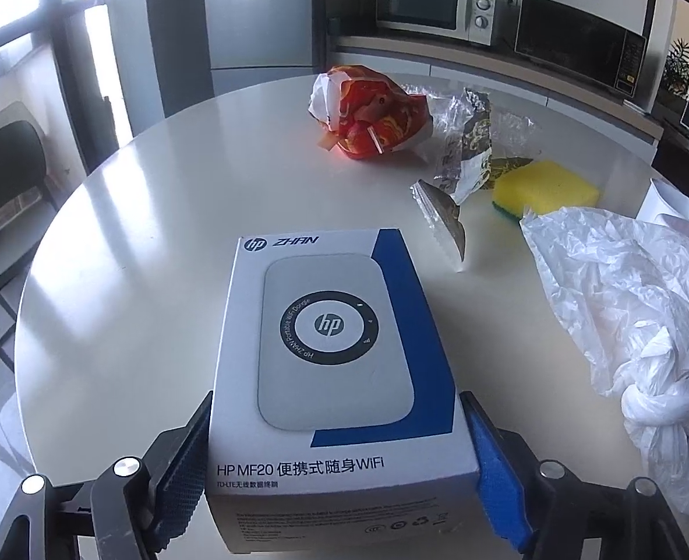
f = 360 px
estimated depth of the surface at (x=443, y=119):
33.1 centimetres
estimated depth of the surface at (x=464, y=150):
25.7 centimetres
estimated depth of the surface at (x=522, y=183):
22.7 centimetres
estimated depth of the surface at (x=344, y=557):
9.5 centimetres
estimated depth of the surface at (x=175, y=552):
9.1 centimetres
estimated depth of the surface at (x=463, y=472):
7.8 centimetres
